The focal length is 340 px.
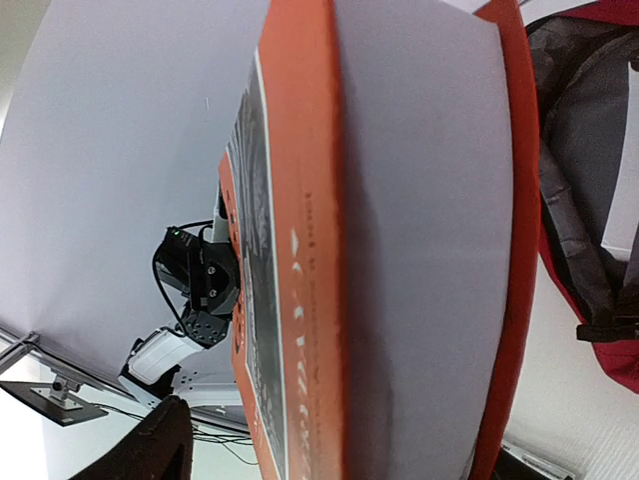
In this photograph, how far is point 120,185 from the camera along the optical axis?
24.90 inches

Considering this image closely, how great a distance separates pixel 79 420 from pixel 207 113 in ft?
2.50

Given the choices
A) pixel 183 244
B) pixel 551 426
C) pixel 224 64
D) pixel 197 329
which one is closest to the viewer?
pixel 551 426

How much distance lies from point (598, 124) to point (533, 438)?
11.42 inches

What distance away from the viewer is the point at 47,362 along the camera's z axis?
2.132 ft

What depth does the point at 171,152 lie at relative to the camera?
64.2 centimetres

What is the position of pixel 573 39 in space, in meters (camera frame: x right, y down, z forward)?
(0.253, -0.194, 0.226)

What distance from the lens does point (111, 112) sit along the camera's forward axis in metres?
0.60

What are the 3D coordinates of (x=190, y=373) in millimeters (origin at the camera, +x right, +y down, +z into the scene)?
(-217, 236, 556)

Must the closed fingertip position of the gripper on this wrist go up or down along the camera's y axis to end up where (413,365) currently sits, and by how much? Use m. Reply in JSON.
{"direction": "up", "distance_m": 0.030}

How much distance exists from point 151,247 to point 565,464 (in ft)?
2.42

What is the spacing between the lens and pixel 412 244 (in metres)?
0.05

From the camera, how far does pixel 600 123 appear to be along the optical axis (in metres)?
0.23

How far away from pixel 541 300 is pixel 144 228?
0.69 meters

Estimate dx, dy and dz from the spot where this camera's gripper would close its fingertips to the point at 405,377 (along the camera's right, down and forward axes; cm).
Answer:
(1.4, -2.8, -3.9)

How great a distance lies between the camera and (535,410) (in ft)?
0.78

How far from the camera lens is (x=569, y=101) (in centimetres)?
27.3

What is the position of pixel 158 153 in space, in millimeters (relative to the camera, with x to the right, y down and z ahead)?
(-313, -176, 637)

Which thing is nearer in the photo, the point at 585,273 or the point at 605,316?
the point at 605,316

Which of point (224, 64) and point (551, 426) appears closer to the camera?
point (551, 426)

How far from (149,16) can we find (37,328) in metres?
0.77

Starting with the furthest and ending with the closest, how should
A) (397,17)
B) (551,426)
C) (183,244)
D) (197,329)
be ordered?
(197,329) > (183,244) > (551,426) > (397,17)

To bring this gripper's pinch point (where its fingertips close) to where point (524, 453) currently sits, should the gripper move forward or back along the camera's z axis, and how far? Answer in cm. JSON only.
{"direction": "forward", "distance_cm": 12.5}

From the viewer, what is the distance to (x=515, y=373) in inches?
2.18

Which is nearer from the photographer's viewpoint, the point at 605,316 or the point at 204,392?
the point at 605,316

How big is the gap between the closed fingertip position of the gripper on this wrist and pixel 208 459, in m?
1.07

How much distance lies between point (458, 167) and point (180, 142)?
0.68 m
